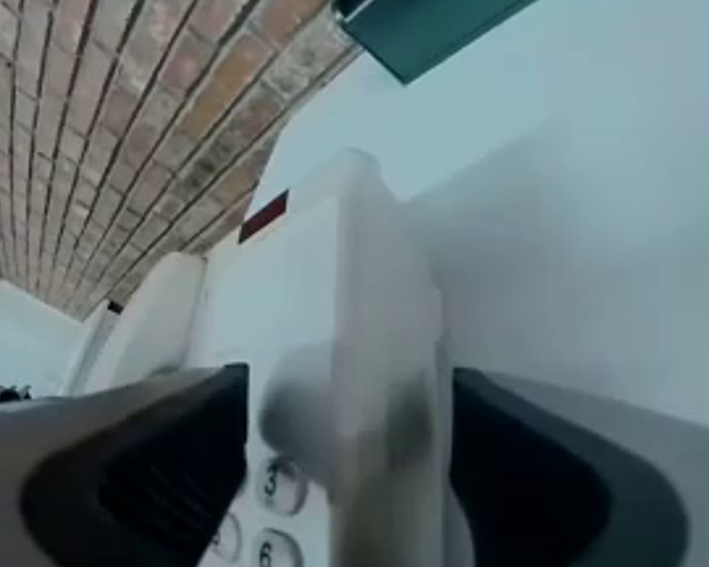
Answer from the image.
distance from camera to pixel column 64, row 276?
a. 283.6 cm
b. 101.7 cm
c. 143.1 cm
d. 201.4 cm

c.

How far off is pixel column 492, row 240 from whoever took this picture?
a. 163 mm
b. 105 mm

a.

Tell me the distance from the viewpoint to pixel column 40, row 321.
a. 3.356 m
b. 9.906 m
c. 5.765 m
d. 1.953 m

d.

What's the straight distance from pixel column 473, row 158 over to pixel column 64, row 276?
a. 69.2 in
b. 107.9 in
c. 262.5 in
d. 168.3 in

a.

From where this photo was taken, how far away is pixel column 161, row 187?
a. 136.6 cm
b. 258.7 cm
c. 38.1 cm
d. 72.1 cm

d.

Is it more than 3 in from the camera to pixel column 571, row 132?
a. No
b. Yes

b.

